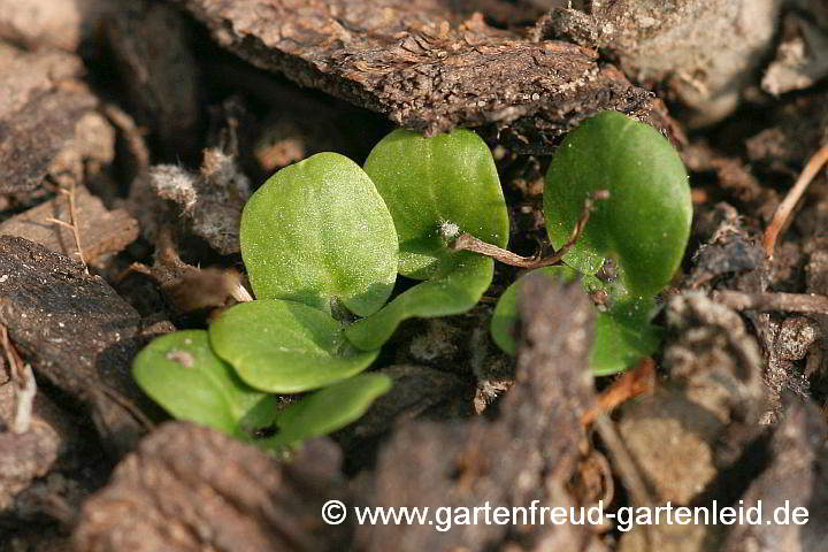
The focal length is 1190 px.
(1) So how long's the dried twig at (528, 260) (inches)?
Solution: 0.4 in
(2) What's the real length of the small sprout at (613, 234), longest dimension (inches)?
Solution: 0.6 in
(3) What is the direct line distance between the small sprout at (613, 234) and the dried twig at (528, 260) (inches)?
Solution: 0.2 in
